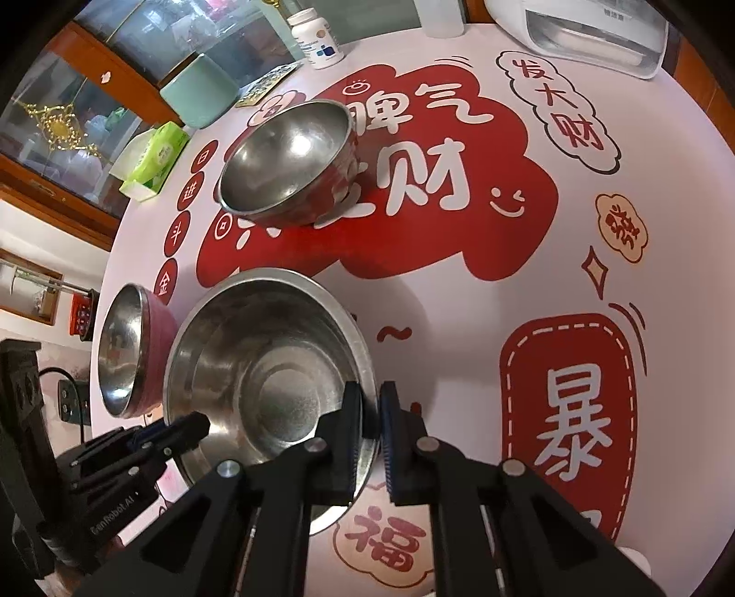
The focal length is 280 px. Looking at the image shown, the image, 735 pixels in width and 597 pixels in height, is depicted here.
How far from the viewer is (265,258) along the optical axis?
0.215 metres

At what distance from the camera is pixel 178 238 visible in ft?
0.901

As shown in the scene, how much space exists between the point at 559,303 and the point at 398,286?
102mm

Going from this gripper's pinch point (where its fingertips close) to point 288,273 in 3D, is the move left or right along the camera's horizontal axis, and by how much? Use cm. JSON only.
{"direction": "left", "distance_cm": 4.4}

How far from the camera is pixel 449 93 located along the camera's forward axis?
0.659ft

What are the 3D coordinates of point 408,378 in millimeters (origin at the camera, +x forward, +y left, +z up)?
(159, -23, -36)

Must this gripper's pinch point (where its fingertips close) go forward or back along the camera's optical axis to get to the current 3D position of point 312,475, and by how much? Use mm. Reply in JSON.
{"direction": "back", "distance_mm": 59}

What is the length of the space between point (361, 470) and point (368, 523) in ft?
0.252

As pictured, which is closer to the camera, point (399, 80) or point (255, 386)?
point (255, 386)

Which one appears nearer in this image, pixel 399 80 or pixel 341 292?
pixel 341 292

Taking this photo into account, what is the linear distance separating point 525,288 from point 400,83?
252 mm

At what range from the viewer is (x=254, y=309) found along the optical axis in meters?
0.165

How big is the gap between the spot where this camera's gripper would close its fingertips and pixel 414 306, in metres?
0.063

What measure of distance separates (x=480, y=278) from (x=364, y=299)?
7.4 centimetres

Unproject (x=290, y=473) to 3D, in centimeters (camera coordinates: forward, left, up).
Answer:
(6.5, 2.1, -4.3)

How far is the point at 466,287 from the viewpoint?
0.160 metres

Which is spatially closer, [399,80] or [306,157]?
[306,157]

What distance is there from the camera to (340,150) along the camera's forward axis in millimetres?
143

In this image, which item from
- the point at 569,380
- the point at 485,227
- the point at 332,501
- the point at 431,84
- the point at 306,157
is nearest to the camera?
the point at 332,501

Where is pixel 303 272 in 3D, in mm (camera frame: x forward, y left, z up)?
(199, 47, 31)

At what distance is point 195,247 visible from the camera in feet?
0.836

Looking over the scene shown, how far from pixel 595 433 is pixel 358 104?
0.344 m

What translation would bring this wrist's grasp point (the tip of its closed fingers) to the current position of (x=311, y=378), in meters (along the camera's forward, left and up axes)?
(0.044, 0.038, -0.003)

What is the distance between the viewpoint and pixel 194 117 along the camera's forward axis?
0.319m

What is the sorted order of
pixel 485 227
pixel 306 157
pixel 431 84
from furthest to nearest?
1. pixel 431 84
2. pixel 306 157
3. pixel 485 227

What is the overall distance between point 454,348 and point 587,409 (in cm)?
9.3

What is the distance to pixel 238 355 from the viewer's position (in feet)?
0.588
